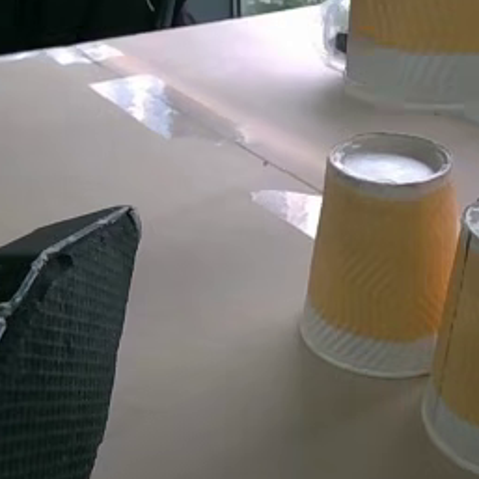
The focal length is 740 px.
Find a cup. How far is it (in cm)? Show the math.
Pixel: (388, 215)
Endpoints: (362, 374), (402, 135)
Size in pixels = sqrt((402 - 362)**2 + (374 - 135)**2) = 242 px
Physical size ~ 10.2 cm
Depth = focal length * physical size / size in pixels = 740 * 10.2 / 242 = 31.2 cm
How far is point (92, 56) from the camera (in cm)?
73.0
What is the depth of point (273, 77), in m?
0.665
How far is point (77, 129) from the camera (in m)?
0.552
